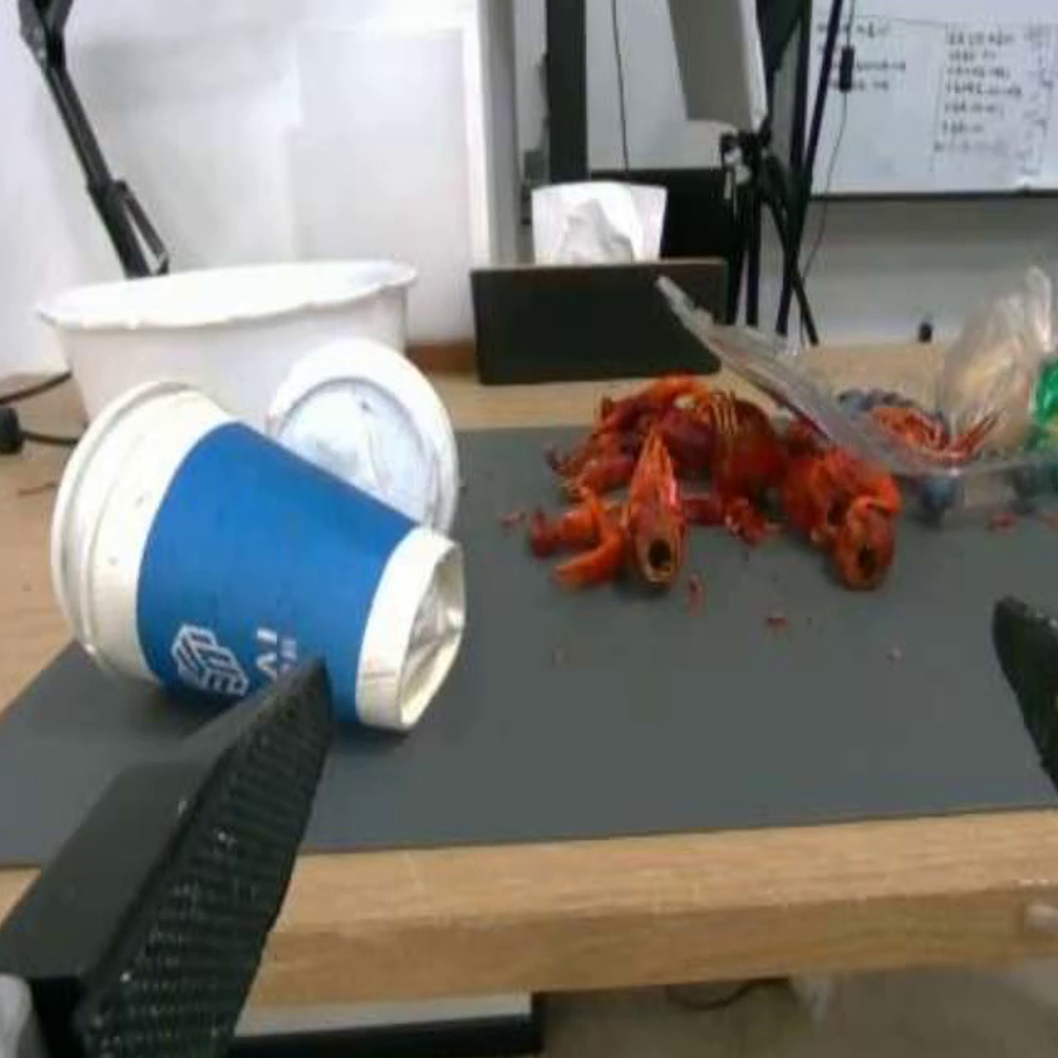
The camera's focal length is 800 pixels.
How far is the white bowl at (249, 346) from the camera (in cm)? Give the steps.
True size ≈ 18.8 cm
Edge pixels: (67, 363), (405, 332)
Apparent size = √((405 − 67)² + (363 − 332)²) = 339 px
Distance = focal length × true size ÷ apparent size = 800 × 18.8 ÷ 339 = 44.4 cm
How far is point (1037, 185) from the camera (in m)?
2.49
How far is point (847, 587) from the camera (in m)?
0.37
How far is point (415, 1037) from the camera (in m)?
1.11
